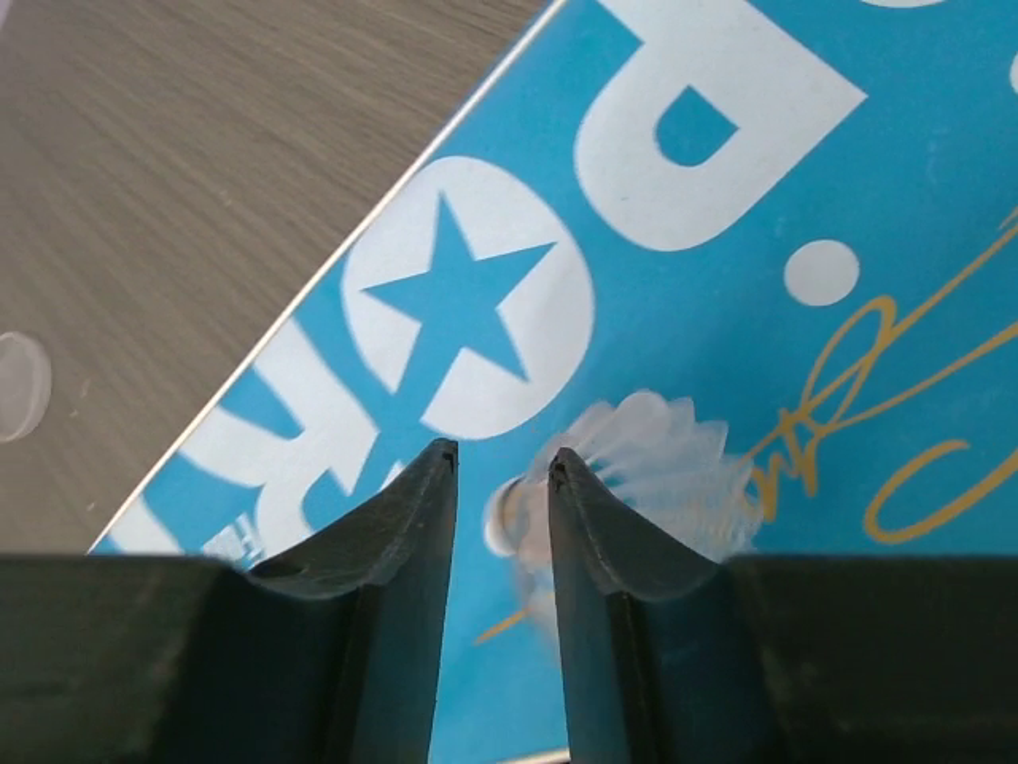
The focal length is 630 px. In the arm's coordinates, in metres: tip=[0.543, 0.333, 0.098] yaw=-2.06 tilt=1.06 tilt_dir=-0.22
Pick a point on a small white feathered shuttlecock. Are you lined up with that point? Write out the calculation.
Small white feathered shuttlecock: at (662, 460)
Going straight down, the gripper lands at: (583, 457)
Gap right in the picture ≈ 0.026 m
Gap up in the picture ≈ -0.001 m
Picture right, in the arm's axes = (cos(yaw), sin(yaw)) = (cos(-2.06), sin(-2.06)) = (-0.470, -0.883)
Picture up, in the arm's axes = (-sin(yaw), cos(yaw)) = (0.883, -0.470)
Move = gap right × picture right + gap up × picture up = 0.026 × (-0.470, -0.883) + (-0.001) × (0.883, -0.470) = (-0.013, -0.022) m
Target = tip + move = (0.543, 0.333) + (-0.013, -0.022) = (0.530, 0.311) m
Length of the move = √((-0.013)² + (-0.022)²) = 0.026 m
Lined up (within 0.02 m)? 0.026 ≥ 0.02, so no
